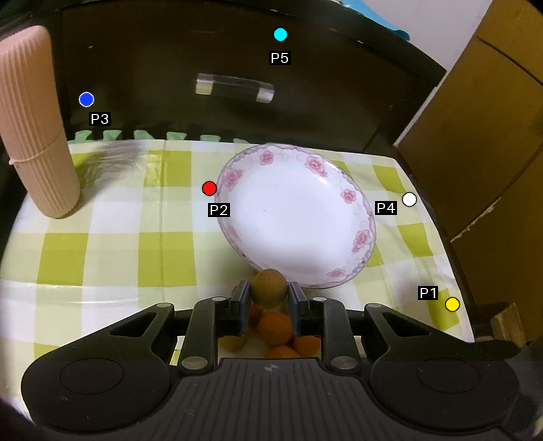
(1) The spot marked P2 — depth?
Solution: The depth is 11.2 inches.
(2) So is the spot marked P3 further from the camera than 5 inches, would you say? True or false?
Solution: true
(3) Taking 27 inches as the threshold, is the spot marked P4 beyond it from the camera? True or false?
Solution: false
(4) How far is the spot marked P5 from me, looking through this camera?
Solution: Roughly 8.6 inches from the viewpoint.
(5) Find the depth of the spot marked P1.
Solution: It's 11.6 inches away.
